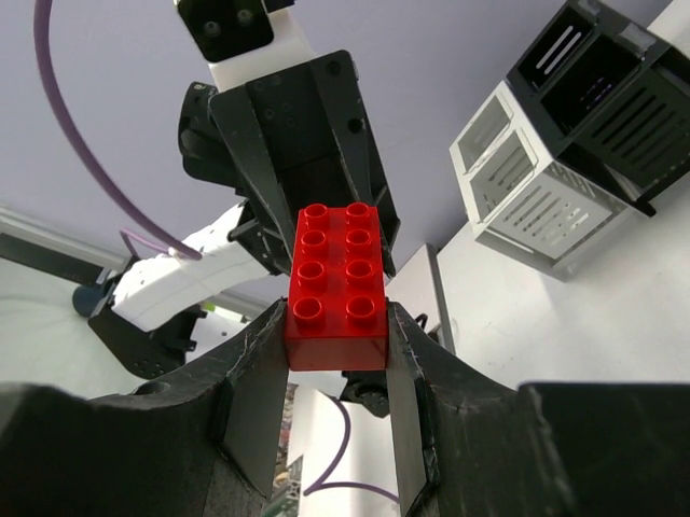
the red lego camera distance	141 mm
farther from lens, the point at x=125, y=306 or the point at x=120, y=228	the point at x=120, y=228
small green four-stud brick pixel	not in view
white slatted box (x, y)	x=539, y=183
the point at x=454, y=185 range from camera	711 mm
